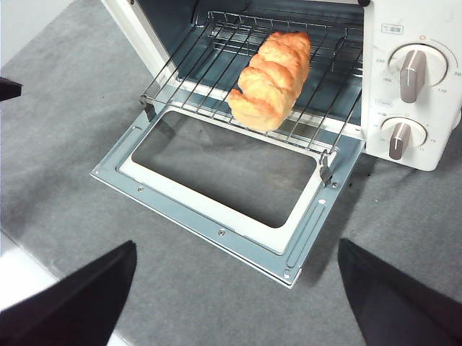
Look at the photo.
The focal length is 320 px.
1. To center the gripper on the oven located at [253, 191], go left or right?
right
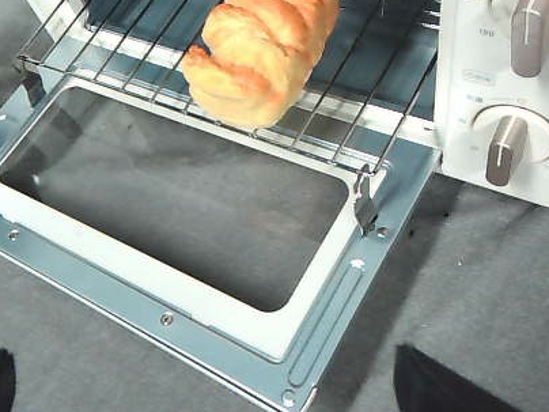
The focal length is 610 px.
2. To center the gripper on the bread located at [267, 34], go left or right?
right
